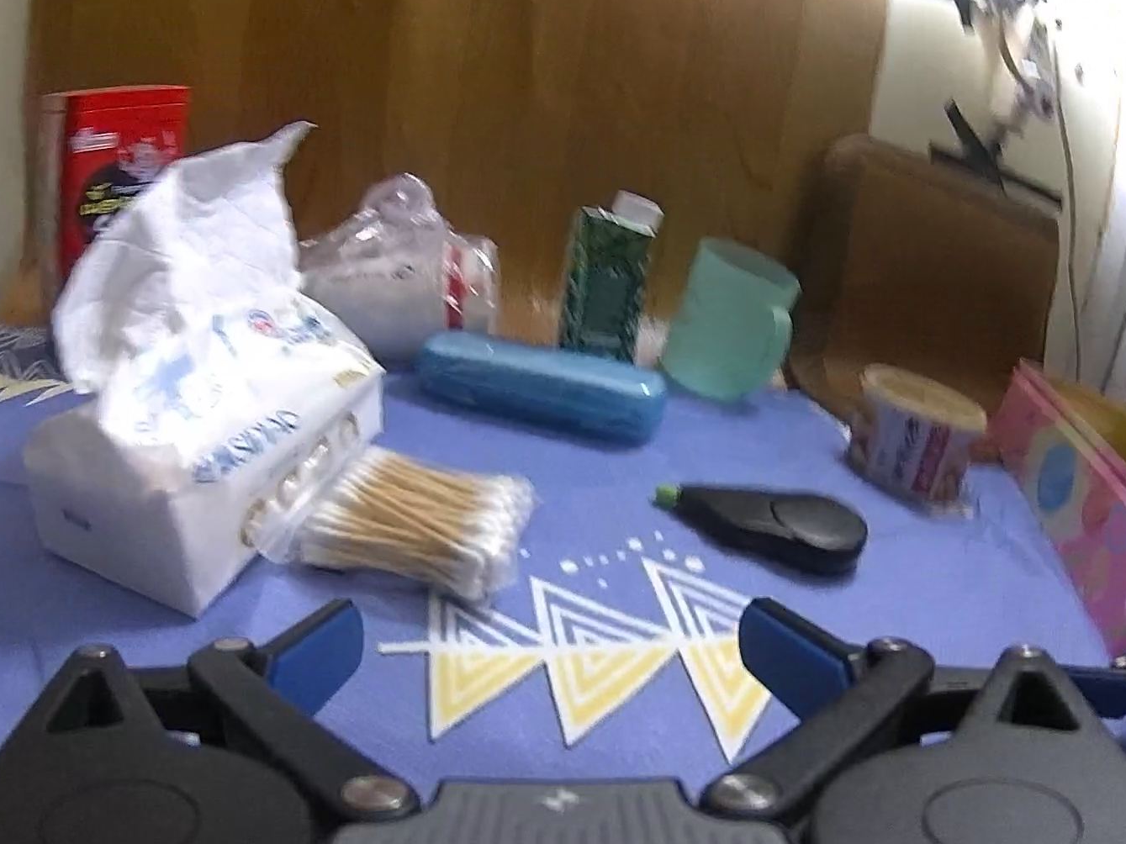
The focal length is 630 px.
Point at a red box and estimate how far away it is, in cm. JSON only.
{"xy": [107, 142], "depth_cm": 26.1}
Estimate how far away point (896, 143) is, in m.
0.468
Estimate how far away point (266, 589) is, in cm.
19.0
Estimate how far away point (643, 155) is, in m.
0.457
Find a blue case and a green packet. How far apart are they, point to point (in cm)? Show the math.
Blue case: pixel (593, 396), depth ≈ 33.3 cm
Green packet: pixel (611, 240), depth ≈ 35.1 cm
Difference across the image ≈ 9.5 cm
Depth difference = 35.1 - 33.3 = 1.8 cm
Total distance = √(difference across the image² + depth difference²) = √(9.5² + 1.8²) = 9.7 cm
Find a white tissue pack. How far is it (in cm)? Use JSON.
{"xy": [229, 385], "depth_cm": 19.7}
